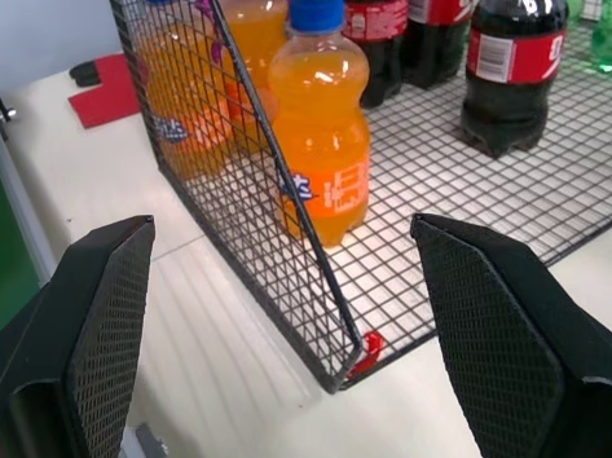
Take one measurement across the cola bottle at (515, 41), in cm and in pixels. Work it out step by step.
Real size ≈ 6.0 cm
Edges: (470, 33), (561, 49)
Size in the image = √((561 - 470)² + (49 - 33)²) = 92 px
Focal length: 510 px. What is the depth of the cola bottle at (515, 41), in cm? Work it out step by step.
Depth = focal length · real size / size in the image = 510 · 6.0 / 92 = 33.3 cm
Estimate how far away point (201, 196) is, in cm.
39.1
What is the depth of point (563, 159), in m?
0.37
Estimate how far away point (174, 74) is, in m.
0.35
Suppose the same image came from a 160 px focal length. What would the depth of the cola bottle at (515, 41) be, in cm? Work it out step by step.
Depth = focal length · real size / size in the image = 160 · 6.0 / 92 = 10.4 cm
